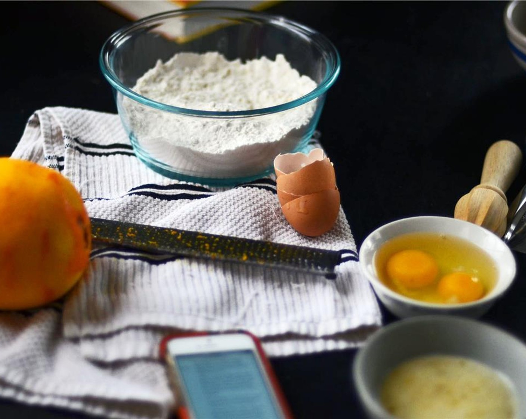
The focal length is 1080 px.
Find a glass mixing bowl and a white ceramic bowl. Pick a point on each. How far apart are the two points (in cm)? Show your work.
Glass mixing bowl: pixel (213, 128), depth ≈ 88.8 cm
White ceramic bowl: pixel (447, 229), depth ≈ 80.8 cm
Difference in the image plane ≈ 19.6 cm
Depth difference = 88.8 - 80.8 = 8.0 cm
Distance = sqrt(difference in the image plane^2 + depth difference^2) = sqrt(19.6^2 + 8.0^2) = 21.2 cm
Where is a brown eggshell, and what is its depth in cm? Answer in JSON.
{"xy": [309, 179], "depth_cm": 82.8}
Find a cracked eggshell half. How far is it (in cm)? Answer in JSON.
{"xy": [308, 192], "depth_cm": 83.3}
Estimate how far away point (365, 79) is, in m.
1.09
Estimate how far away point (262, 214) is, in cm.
85.2
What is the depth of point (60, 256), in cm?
73.8
